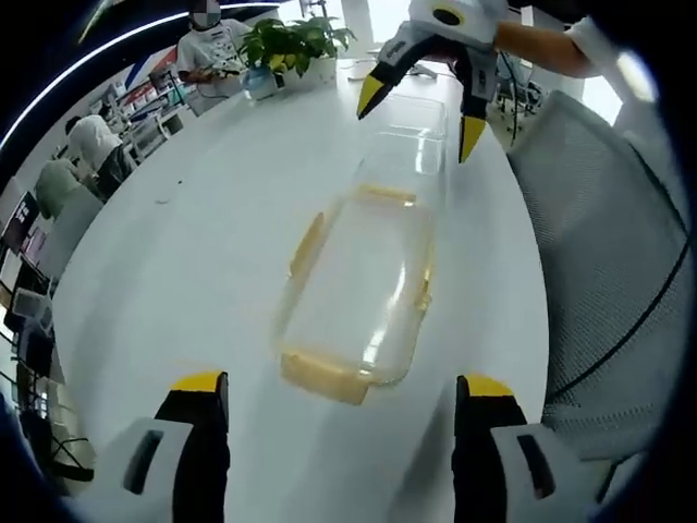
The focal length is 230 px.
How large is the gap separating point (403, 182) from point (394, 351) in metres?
0.194

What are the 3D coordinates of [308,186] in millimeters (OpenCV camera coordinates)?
(-47, -103, 270)

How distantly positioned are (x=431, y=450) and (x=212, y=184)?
43.6cm

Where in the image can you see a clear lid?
(412, 142)

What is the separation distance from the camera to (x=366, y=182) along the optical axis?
262 mm

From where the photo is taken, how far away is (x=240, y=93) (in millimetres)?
907

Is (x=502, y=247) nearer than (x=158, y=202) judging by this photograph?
Yes

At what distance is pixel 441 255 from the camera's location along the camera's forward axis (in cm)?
19.6

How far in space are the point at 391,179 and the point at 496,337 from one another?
8.20 inches

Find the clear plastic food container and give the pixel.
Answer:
(359,289)

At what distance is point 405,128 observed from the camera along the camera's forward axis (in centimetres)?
34.6

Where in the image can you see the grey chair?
(610, 251)

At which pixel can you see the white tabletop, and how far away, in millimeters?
(196, 240), 248 millimeters

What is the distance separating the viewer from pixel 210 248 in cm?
23.5

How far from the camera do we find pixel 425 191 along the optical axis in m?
0.244

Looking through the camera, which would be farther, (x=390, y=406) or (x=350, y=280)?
(x=350, y=280)

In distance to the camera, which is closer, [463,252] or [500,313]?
[500,313]

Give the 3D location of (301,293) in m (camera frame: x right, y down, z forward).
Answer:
(-0.038, 0.020, 0.191)

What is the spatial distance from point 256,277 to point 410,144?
0.953ft

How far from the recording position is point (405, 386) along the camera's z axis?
142 millimetres

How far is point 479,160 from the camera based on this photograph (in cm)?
27.8
